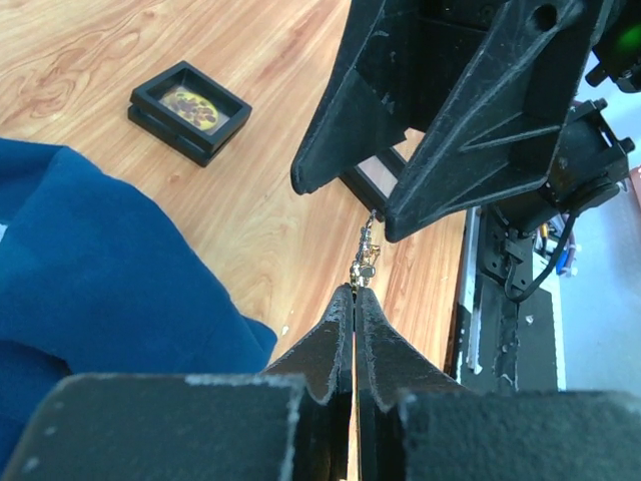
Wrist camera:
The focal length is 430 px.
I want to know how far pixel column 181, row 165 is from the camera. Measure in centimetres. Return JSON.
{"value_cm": 34.5}
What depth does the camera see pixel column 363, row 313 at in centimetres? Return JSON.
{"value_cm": 11.4}
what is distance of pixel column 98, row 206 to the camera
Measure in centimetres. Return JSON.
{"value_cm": 17.6}
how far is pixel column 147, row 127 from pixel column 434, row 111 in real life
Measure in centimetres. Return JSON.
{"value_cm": 23.8}
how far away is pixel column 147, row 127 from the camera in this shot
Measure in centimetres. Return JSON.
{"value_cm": 34.4}
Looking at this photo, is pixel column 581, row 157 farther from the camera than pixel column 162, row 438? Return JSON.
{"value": true}
